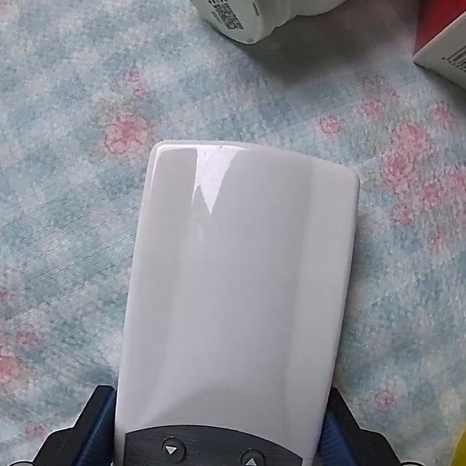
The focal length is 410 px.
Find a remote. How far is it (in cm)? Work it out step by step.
Position in the image: (237, 318)
Edges: (120, 366), (327, 398)
Span in the image = √((327 − 120)² + (398 − 366)²) = 209 px
Actual span ≈ 5.5 cm
Depth = focal length × actual span ÷ span in the image = 410 × 5.5 ÷ 209 = 10.8 cm
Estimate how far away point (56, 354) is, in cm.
12.0
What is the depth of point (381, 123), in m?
0.118
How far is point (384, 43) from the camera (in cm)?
11.6
